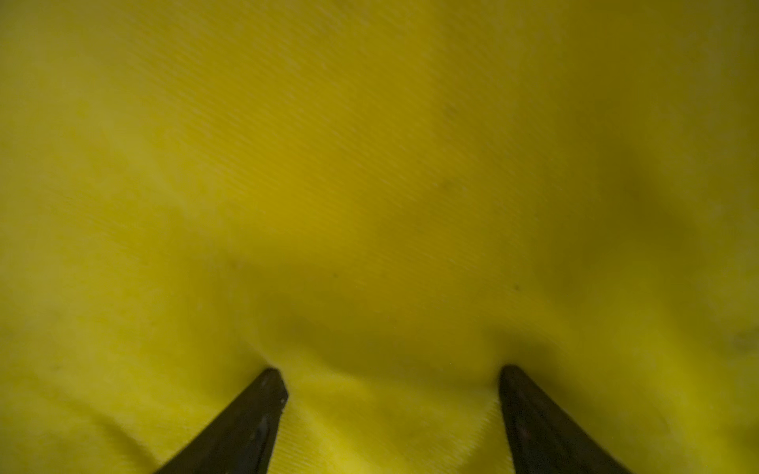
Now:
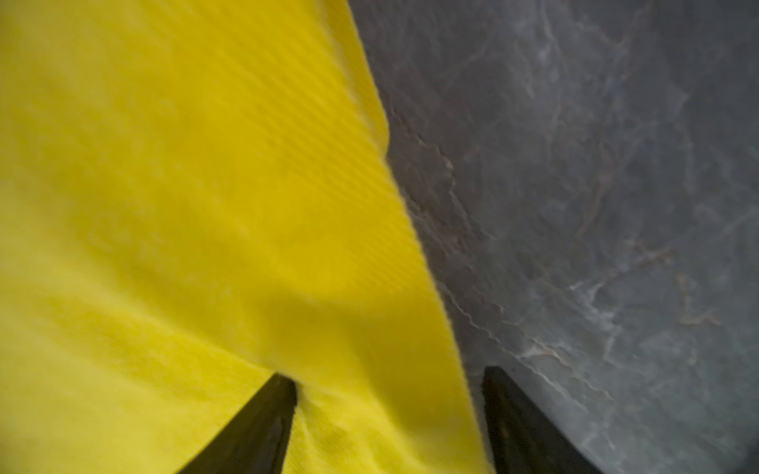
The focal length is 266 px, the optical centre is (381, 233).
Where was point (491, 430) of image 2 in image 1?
on the gripper
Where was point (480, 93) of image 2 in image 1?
out of view
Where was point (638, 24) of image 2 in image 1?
out of view
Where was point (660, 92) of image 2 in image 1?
out of view
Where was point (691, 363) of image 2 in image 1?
out of view
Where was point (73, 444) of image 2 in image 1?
out of view
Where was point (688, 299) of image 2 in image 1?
out of view
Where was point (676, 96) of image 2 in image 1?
out of view
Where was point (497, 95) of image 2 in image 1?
out of view
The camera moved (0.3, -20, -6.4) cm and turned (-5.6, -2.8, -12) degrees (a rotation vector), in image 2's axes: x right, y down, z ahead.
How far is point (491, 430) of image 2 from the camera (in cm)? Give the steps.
In image 1: it moves with the camera, so can't triangulate
Depth by eye ≈ 9.0 cm
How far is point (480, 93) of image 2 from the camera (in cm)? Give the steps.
In image 1: out of view, so can't triangulate
Depth by eye ≈ 7.4 cm
